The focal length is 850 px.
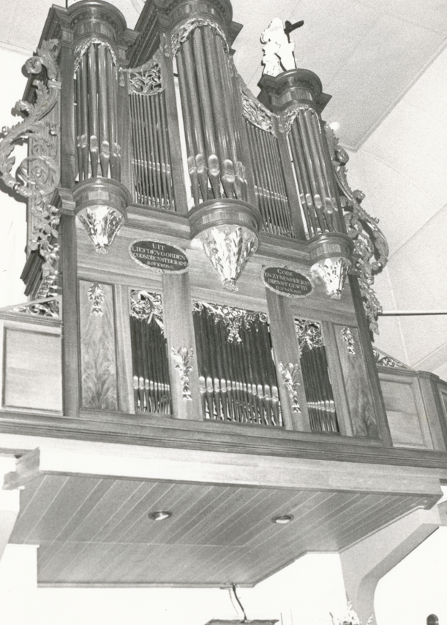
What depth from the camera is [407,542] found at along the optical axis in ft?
26.0

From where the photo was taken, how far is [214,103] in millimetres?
8215

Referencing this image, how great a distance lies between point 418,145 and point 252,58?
2.40 metres

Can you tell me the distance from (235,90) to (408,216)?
335 centimetres

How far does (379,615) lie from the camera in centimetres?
850

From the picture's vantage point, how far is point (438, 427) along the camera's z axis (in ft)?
25.7

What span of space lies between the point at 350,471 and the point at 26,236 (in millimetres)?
3961

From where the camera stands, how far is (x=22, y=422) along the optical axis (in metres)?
5.97

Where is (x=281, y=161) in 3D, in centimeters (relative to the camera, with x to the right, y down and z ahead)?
(60, -157, 884)

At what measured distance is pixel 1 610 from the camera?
664 cm

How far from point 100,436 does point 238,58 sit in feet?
20.7

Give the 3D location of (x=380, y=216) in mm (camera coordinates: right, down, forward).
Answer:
(2101, -1281, 11388)

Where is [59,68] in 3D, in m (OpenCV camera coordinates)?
(-1.60, -2.38, 8.21)

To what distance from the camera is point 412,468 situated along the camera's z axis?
7.40 metres

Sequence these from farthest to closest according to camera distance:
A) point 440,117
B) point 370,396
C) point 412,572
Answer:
point 440,117 → point 412,572 → point 370,396

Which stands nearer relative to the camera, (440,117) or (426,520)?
(426,520)

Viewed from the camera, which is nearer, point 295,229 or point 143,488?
point 143,488

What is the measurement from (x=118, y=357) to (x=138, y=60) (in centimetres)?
437

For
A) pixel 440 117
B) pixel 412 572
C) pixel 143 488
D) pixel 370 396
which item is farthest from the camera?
pixel 440 117

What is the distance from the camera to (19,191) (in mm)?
7192

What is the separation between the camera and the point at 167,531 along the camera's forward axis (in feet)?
24.1

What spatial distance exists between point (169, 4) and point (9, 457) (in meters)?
5.23

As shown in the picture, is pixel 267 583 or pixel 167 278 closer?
pixel 167 278
